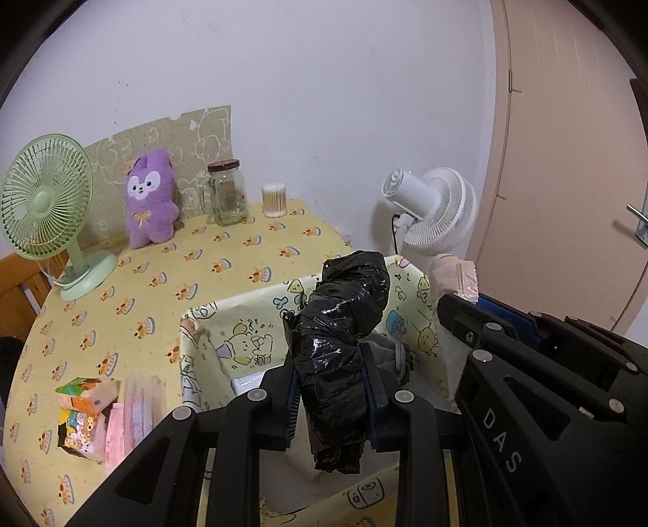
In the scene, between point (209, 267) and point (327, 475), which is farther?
point (209, 267)

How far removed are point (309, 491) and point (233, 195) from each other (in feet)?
1.745

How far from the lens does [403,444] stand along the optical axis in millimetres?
62

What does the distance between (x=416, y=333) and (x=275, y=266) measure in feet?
0.823

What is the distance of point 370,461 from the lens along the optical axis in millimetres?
160

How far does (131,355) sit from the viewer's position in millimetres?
232

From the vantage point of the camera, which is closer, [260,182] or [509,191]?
[260,182]

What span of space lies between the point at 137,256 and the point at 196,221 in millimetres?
181

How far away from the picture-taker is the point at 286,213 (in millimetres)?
574

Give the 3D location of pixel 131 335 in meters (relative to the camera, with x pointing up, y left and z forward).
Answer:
(-0.070, 0.268, 0.259)

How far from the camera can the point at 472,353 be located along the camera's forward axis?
0.069 m

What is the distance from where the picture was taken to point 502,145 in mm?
755

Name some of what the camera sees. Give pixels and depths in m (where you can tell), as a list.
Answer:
- yellow cartoon-print fabric box [211, 324]: 0.169 m
- crumpled black plastic bag roll [340, 324]: 0.103 m
- cotton-swab cup [274, 200]: 0.536 m
- green desk fan [44, 202]
- purple plush [149, 202]: 0.419 m
- glass jar [227, 192]

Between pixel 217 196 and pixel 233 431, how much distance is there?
52.9 centimetres

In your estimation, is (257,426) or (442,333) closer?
(257,426)

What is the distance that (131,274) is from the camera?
1.222 ft

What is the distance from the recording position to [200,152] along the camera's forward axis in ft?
1.633

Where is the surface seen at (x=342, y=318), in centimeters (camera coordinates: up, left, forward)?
(-1.5, -0.7, 10.6)
